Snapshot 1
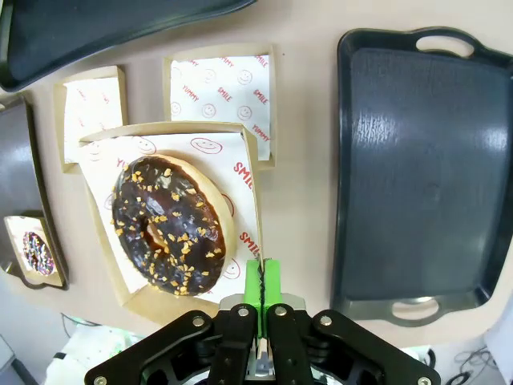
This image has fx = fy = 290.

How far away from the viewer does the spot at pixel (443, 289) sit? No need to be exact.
38 centimeters.

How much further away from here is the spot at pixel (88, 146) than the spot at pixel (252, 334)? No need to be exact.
Approximately 7 centimeters.

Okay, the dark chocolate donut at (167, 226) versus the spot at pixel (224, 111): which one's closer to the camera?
The dark chocolate donut at (167, 226) is nearer the lens.

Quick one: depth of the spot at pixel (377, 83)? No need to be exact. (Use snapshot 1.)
31 centimeters or so.

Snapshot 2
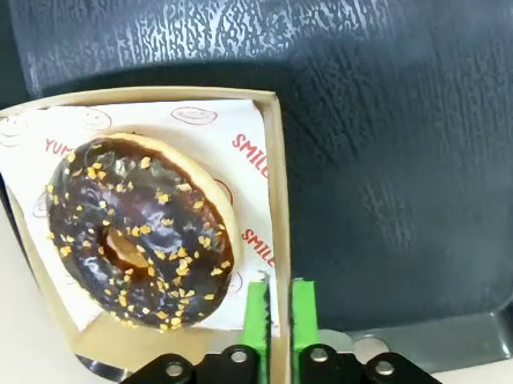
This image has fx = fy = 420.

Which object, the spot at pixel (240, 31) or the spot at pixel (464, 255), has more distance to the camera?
The spot at pixel (464, 255), I'd say.

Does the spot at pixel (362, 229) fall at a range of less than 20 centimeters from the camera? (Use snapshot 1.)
no

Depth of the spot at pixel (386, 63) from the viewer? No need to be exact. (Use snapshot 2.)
Looks like 16 centimeters.

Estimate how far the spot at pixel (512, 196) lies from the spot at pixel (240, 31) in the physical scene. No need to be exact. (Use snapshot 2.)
Just about 15 centimeters.

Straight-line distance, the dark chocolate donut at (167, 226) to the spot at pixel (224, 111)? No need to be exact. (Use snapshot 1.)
It comes to 23 centimeters.

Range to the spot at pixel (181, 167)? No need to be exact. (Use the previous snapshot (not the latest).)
About 14 centimeters.

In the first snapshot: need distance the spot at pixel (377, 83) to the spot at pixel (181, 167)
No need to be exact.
They're about 27 centimeters apart.

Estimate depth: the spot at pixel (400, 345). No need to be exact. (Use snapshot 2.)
Close to 22 centimeters.

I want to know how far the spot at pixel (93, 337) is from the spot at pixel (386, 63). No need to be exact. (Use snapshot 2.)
My estimate is 20 centimeters.

